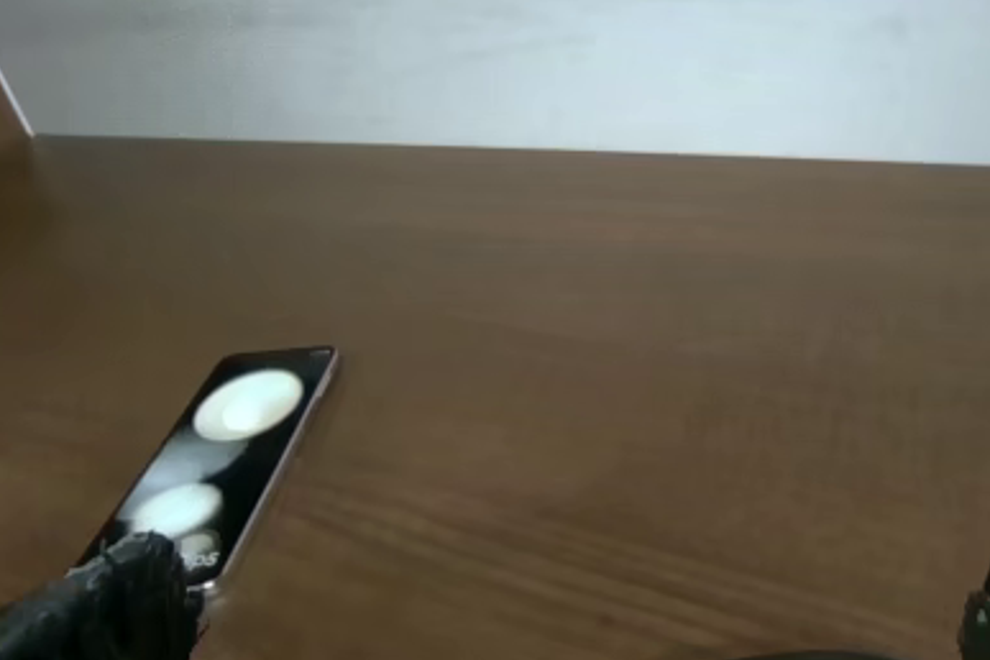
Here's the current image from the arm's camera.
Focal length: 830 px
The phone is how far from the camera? 37.5 cm
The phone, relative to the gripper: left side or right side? left
